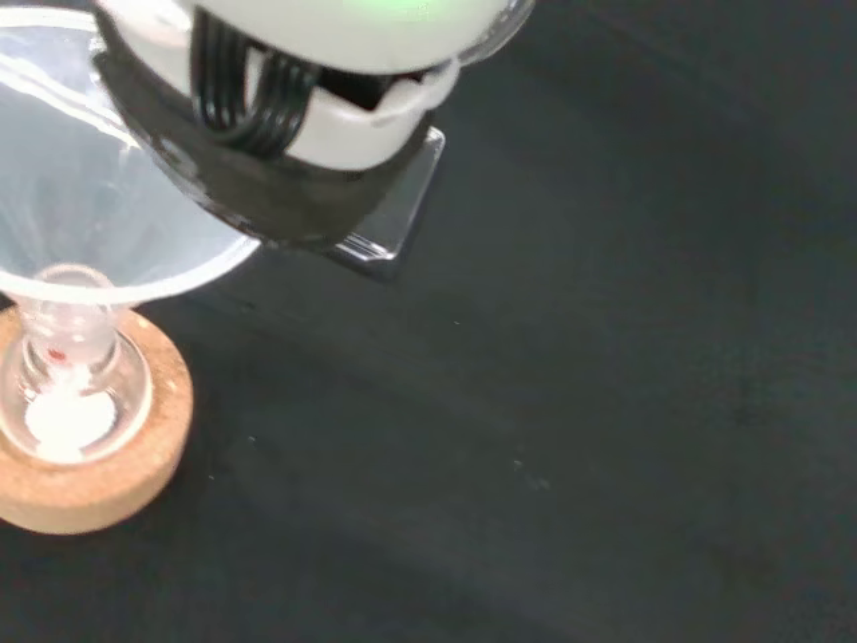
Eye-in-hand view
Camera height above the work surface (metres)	0.313
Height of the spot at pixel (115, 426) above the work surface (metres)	0.032
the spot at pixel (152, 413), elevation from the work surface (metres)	0.027
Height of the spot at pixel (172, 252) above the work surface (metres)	0.126
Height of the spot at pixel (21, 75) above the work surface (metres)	0.140
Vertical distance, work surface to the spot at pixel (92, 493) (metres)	0.025
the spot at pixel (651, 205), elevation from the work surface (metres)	0.000
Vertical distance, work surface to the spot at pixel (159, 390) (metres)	0.028
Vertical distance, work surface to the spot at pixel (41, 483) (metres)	0.025
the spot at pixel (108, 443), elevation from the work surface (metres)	0.030
